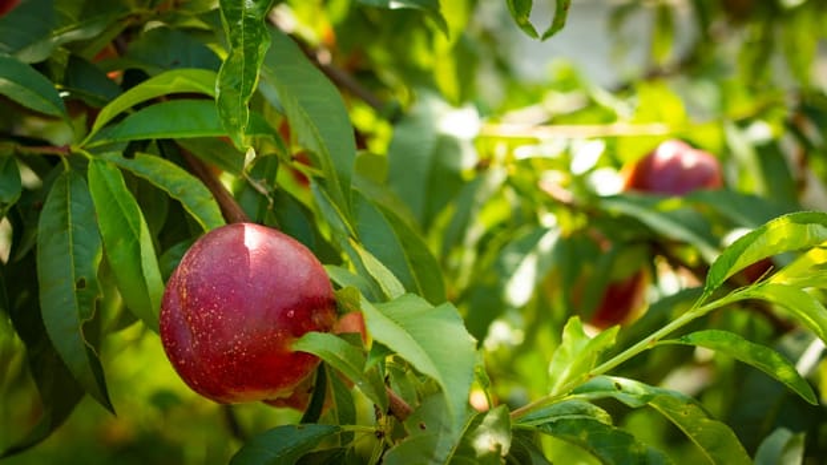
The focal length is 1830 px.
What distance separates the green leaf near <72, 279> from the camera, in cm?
The green leaf near <72, 279> sits about 73.1 centimeters away.

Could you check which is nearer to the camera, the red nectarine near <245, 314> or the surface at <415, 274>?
The red nectarine near <245, 314> is in front.

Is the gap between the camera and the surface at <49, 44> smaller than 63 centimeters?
No

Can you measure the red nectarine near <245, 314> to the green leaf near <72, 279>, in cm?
It comes to 9.5 centimeters.

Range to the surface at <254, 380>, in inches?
26.7 inches, roughly.

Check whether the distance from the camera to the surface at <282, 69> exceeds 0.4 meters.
Yes

